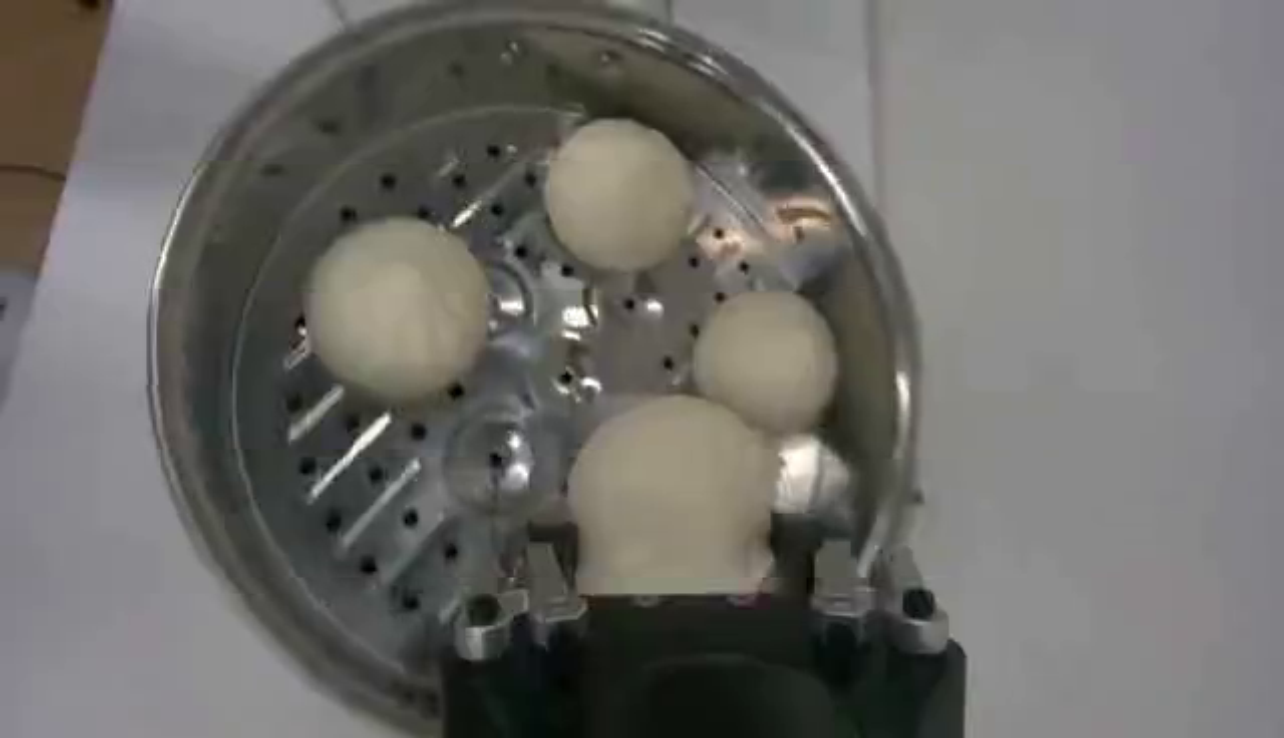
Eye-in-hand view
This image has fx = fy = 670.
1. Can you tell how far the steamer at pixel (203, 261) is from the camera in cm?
22.0 centimetres
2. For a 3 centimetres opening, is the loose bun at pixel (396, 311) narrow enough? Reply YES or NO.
NO
